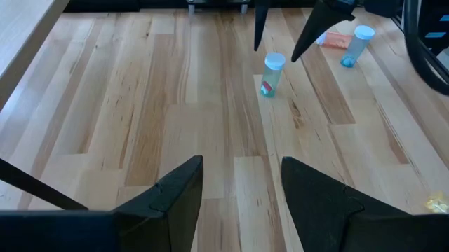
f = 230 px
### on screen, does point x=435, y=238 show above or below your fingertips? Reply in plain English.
Point x=435, y=238 appears below the fingertips in the picture.

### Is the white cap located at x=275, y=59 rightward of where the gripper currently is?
yes

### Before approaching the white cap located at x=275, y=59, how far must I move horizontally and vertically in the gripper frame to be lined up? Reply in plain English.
Aligning the claw with the white cap located at x=275, y=59 in the gripper's frame takes 0.052 m to the right and 0.039 m up.

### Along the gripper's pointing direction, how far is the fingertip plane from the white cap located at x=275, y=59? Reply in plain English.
Ignoring sideways offset, the white cap located at x=275, y=59 is ahead of the fingertips along the tool axis by 0.208 m.

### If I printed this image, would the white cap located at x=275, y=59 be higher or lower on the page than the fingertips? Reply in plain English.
In the image, the white cap located at x=275, y=59 appears higher than the fingertips.

